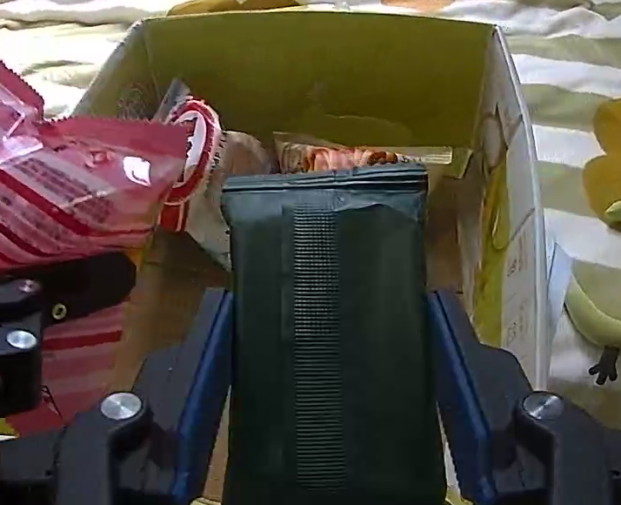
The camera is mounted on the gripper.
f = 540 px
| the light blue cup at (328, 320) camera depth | Not in this picture. |
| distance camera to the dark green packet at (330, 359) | 0.11 meters. |
